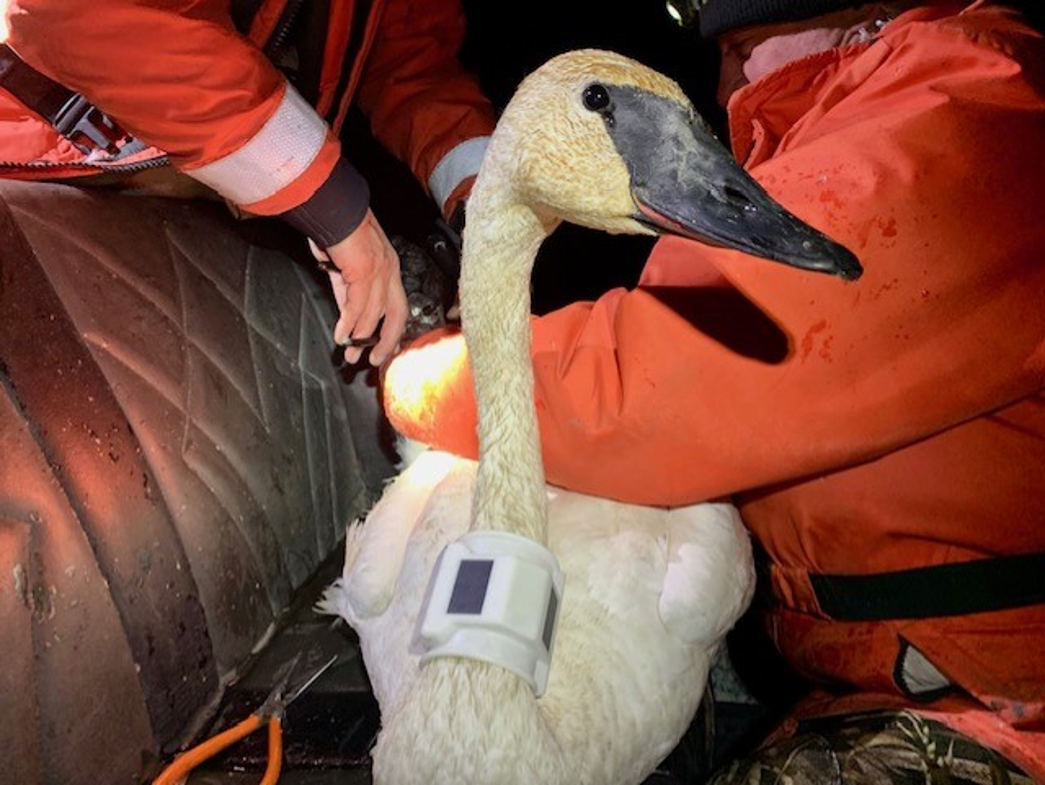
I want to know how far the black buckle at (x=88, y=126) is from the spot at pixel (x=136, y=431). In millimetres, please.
269 millimetres
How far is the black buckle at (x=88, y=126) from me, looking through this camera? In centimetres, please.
84.3 centimetres
